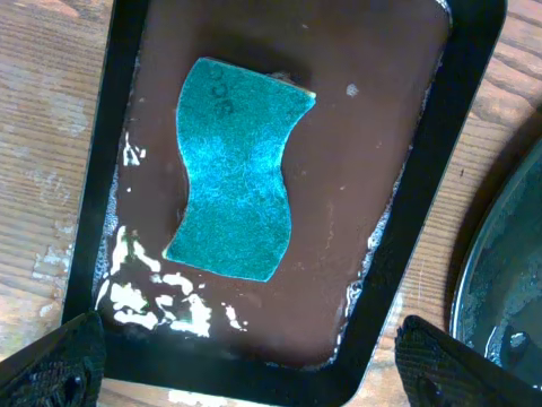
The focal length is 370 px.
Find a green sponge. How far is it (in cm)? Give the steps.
Location: (230, 170)
Edges: (215, 273), (252, 71)
Size in the image = sqrt((252 - 215)^2 + (273 - 71)^2) = 205 px
Real size: about 11.5 cm
Depth = focal length * real size / size in the image = 370 * 11.5 / 205 = 20.8 cm
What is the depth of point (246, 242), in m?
0.216
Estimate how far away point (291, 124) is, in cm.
20.1
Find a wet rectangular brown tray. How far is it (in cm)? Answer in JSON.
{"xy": [102, 170], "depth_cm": 20.5}
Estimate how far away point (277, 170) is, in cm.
21.0
